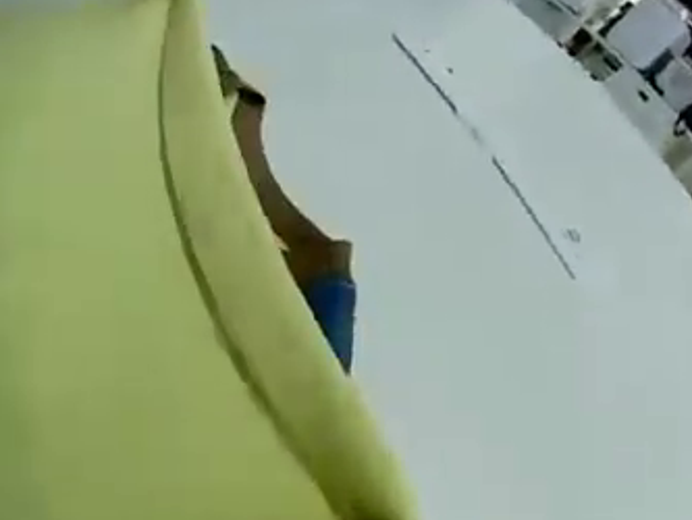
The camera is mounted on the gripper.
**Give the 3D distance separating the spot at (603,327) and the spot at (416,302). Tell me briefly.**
143 mm or so.

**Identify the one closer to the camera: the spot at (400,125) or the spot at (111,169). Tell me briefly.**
Should be the spot at (111,169).

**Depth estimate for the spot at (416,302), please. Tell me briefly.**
It's 196 mm away.

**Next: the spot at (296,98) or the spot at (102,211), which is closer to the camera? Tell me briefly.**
the spot at (102,211)

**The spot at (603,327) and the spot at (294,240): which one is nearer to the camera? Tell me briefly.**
The spot at (294,240) is the nearer one.

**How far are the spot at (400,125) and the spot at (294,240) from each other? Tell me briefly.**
The distance is about 137 mm.

